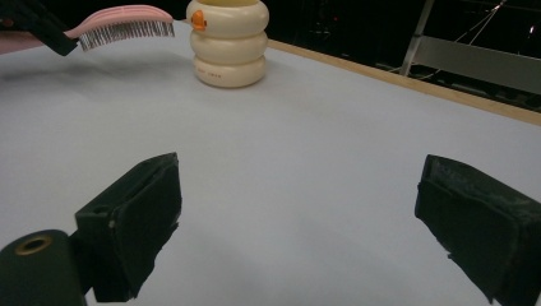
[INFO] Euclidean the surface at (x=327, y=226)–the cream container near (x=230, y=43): 241 mm
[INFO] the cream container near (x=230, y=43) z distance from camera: 331 mm
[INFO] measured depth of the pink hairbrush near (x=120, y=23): 348 mm
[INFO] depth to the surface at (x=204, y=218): 205 mm
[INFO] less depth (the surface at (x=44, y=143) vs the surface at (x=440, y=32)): the surface at (x=44, y=143)
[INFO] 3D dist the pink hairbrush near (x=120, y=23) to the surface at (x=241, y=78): 167 mm
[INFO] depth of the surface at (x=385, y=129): 310 mm
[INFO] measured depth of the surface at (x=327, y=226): 204 mm
